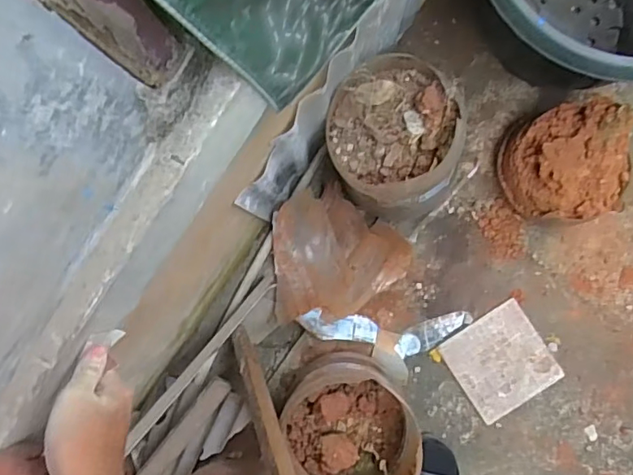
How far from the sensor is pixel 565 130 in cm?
100.7

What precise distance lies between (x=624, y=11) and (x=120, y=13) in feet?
4.09

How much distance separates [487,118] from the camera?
3.944 feet

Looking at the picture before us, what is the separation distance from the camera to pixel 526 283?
1.16 metres

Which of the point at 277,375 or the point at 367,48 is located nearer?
the point at 367,48

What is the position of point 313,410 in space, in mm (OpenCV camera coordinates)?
(-6, 325, 1002)

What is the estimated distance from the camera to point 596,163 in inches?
38.36

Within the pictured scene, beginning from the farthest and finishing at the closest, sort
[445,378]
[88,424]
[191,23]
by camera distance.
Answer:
[445,378] → [88,424] → [191,23]

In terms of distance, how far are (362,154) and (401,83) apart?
0.15 meters

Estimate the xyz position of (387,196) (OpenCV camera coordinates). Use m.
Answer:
(0.125, -0.072, 0.930)

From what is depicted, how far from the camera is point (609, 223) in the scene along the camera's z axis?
118.7cm

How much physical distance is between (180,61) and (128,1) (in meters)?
0.09

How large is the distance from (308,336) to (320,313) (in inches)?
4.56

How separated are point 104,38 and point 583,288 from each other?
1.13 metres

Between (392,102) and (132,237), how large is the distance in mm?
639

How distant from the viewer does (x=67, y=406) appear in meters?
0.40

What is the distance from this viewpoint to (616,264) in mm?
1159

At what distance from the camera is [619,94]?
1.20 meters

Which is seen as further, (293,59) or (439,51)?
(439,51)

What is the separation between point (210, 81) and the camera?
457mm

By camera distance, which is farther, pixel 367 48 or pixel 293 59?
pixel 367 48

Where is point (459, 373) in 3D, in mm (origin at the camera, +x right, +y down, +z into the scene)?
(312, 297, 1146)

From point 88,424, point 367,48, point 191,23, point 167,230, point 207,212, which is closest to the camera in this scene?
point 191,23
